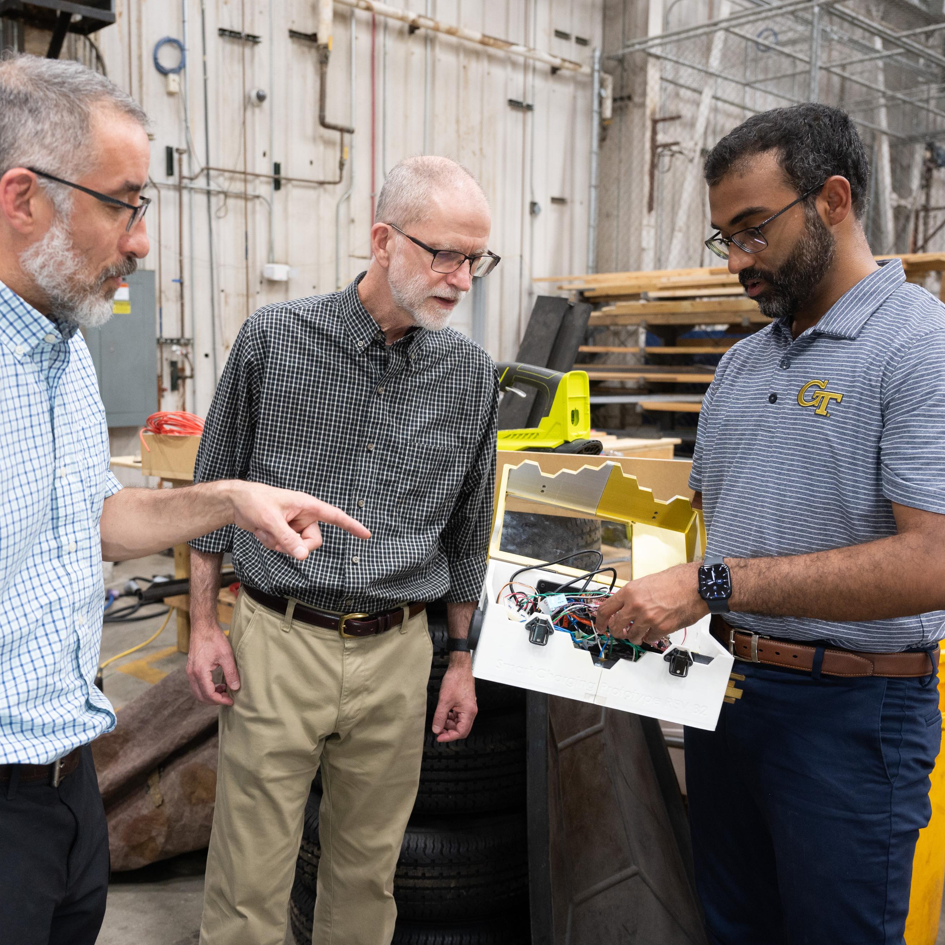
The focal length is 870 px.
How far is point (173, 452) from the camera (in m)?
4.180
